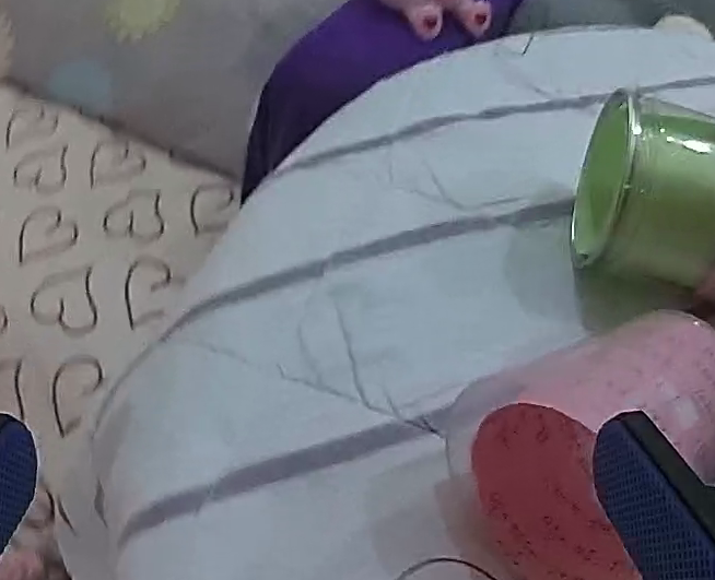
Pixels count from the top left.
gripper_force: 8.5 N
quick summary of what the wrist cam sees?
A green container and a pinkish-red one lie on a striped white cloth, with the gripper's dark blue fingers at the bottom edges and someone's toes near the top.
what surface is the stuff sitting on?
white fabric with grey stripes
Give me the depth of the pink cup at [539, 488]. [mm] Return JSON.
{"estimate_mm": 152}
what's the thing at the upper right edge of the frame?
a clear green cup or jar
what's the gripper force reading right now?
8.5 N
